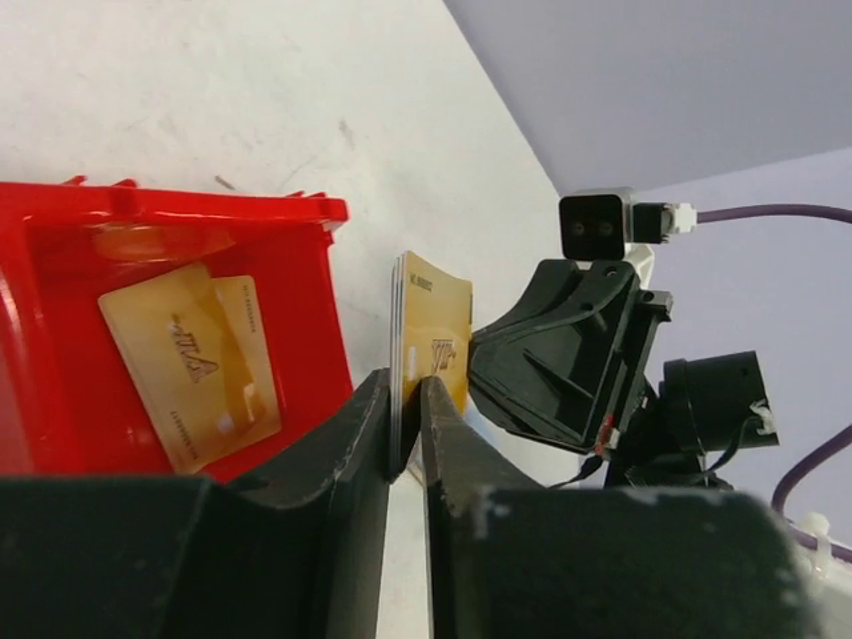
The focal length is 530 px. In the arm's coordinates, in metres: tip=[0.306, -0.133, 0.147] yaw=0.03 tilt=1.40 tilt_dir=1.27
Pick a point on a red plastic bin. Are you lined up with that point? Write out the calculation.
Red plastic bin: pixel (45, 385)
Spot straight below the gripper: (129, 414)
Offset right in the picture ≈ -0.067 m
Offset up in the picture ≈ -0.008 m (as if seen from straight overhead; perspective puts the point's pixel above the landing spot)
Picture right, in the arm's axes = (cos(yaw), sin(yaw)) = (cos(0.03), sin(0.03)) = (1.000, 0.030)
Picture up, in the arm's axes = (-sin(yaw), cos(yaw)) = (-0.030, 1.000)
Move = offset right * picture right + offset up * picture up = -0.067 * (1.000, 0.030) + (-0.008) * (-0.030, 1.000) = (-0.067, -0.010) m
Target = tip + move = (0.306, -0.133) + (-0.067, -0.010) = (0.239, -0.143) m
Length of the move = sqrt((-0.067)^2 + (-0.010)^2) = 0.068 m
Lined up (within 0.02 m)? 0.068 >= 0.02, so no
